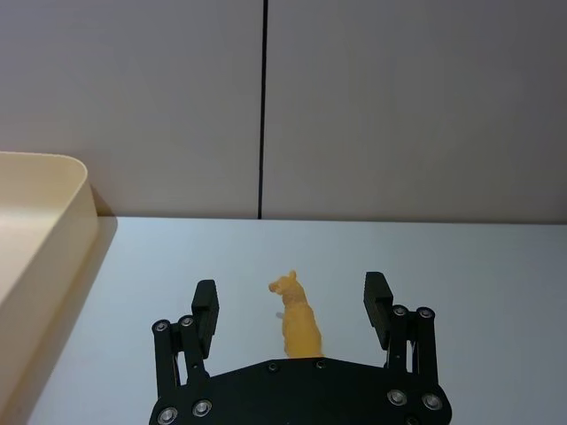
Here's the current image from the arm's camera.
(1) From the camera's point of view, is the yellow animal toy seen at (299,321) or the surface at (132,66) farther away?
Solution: surface at (132,66)
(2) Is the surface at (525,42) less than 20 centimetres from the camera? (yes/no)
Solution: No
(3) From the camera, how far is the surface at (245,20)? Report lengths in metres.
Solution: 0.290
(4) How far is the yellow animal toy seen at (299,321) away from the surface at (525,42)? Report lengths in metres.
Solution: 0.314
